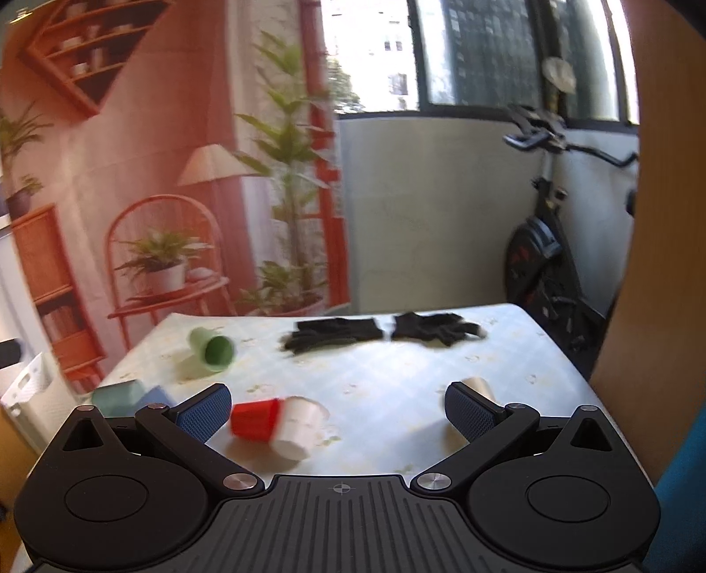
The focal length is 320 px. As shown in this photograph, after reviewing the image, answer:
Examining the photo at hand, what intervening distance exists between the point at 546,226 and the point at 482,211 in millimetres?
445

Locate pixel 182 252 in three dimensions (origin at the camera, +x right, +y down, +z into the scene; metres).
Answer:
(-0.530, -0.184, 1.020)

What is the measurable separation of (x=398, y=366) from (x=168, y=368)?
44.7cm

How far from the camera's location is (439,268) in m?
1.614

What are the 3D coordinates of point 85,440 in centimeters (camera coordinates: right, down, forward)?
(-7.1, 3.8, 6.7)

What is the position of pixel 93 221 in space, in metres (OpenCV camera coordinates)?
(-0.780, -0.274, 0.810)

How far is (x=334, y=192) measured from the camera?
122.4cm

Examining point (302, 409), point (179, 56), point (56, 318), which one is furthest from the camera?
point (56, 318)

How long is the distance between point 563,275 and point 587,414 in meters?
1.176

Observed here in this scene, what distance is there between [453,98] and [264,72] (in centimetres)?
96.9

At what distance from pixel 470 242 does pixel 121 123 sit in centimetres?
157.4

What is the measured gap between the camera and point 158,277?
1.003m

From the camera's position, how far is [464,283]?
163.6 centimetres

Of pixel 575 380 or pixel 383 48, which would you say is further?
pixel 383 48

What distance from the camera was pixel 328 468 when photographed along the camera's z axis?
381mm

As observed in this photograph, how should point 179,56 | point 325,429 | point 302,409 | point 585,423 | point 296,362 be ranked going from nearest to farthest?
point 585,423 < point 302,409 < point 325,429 < point 296,362 < point 179,56

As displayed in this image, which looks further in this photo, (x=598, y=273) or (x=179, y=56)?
(x=598, y=273)

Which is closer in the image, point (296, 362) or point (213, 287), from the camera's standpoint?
point (296, 362)

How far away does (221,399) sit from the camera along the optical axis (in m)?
0.120

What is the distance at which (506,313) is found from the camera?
676mm

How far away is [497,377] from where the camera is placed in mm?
494

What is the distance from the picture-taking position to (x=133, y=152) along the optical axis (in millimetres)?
805

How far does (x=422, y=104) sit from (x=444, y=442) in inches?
60.64
